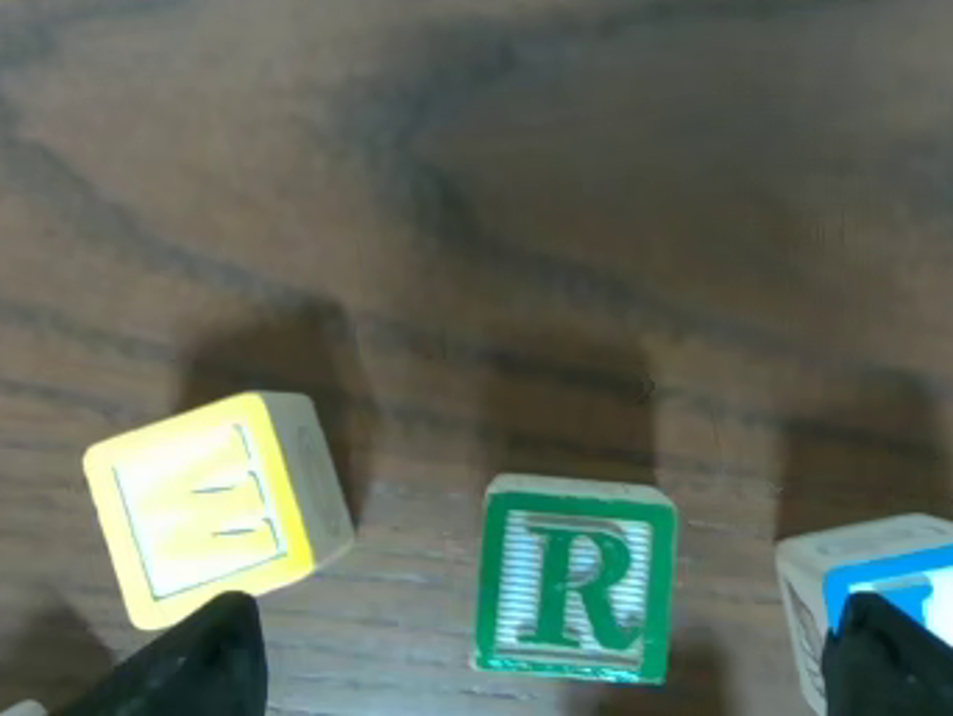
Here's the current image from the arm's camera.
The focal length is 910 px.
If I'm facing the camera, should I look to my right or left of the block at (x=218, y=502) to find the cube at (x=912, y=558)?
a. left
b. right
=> a. left
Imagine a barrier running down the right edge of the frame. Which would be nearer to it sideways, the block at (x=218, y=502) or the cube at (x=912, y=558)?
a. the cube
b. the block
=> a. the cube
